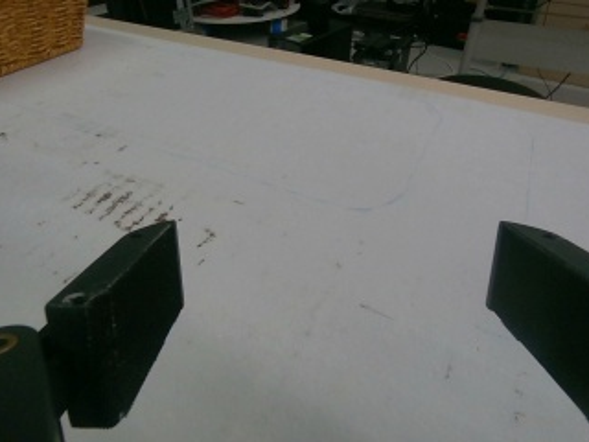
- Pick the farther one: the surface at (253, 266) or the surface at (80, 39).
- The surface at (80, 39).
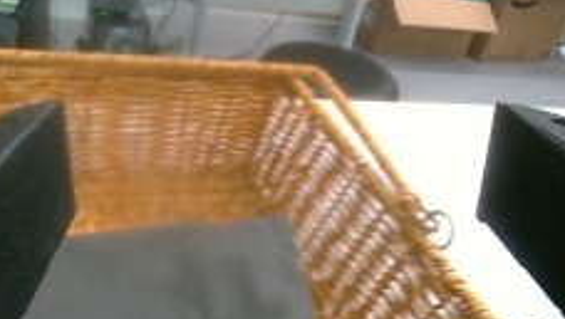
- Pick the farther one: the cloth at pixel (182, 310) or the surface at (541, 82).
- The surface at (541, 82).
